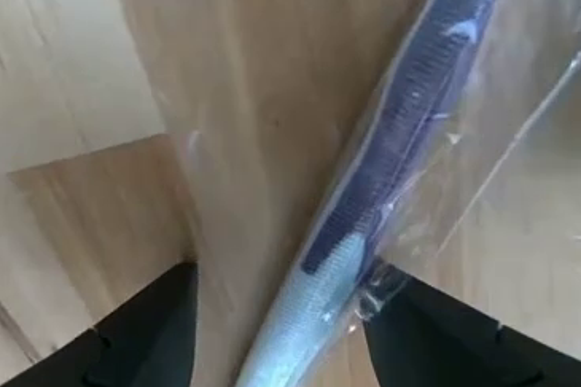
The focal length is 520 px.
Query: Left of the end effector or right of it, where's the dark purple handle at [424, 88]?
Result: Right
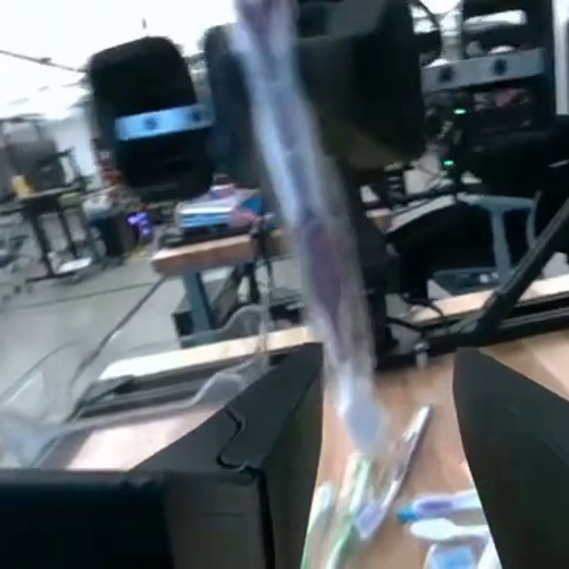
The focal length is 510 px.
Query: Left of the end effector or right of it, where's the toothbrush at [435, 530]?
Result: Right
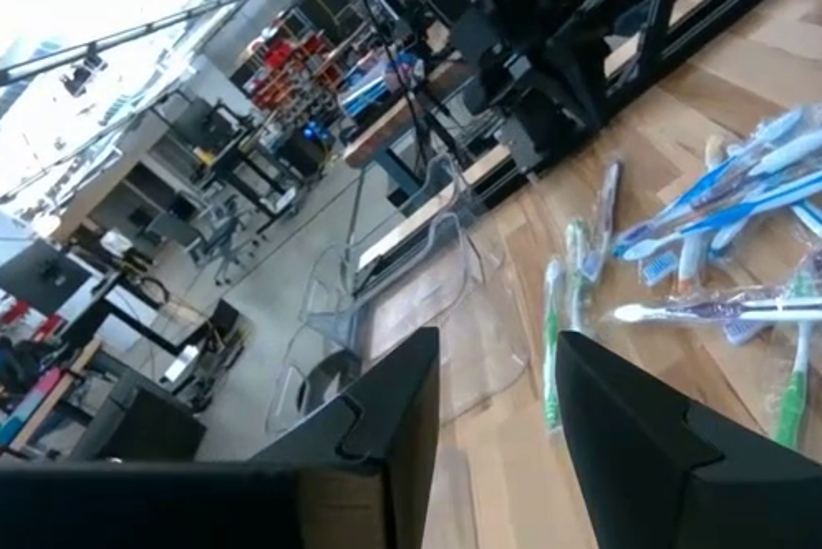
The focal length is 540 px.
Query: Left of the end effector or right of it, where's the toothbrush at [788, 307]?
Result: Right
